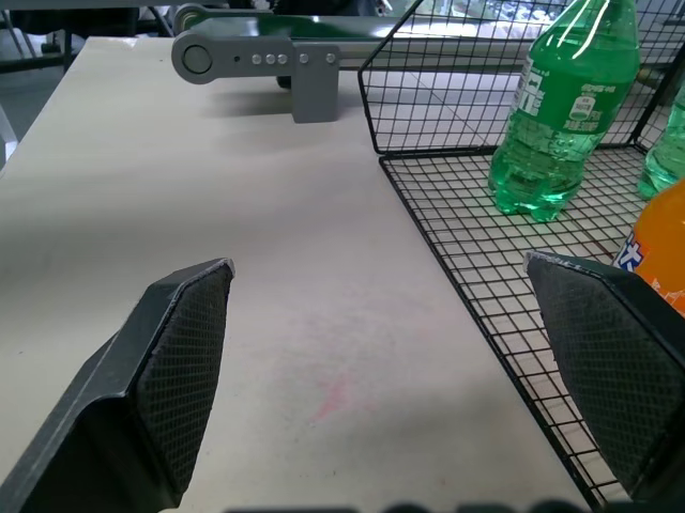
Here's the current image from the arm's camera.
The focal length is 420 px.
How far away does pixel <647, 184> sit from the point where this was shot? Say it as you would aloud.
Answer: Thirty-three centimetres.
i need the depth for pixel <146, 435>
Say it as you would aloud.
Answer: Six centimetres.
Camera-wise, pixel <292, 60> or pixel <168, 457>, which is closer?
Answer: Pixel <168, 457>.
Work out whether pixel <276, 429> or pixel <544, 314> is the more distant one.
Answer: Pixel <276, 429>.
